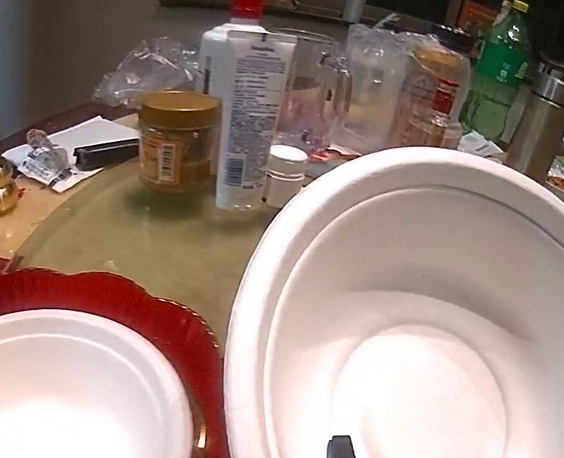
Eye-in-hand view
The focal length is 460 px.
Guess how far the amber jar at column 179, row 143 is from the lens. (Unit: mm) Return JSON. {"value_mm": 390}
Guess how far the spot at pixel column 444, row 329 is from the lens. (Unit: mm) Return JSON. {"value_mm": 159}
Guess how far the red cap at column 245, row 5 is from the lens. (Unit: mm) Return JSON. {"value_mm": 407}
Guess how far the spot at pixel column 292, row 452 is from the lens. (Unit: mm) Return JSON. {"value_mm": 114}
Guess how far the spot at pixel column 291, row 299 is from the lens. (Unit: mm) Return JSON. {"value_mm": 122}
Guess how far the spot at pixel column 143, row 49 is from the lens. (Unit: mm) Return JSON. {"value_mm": 644}
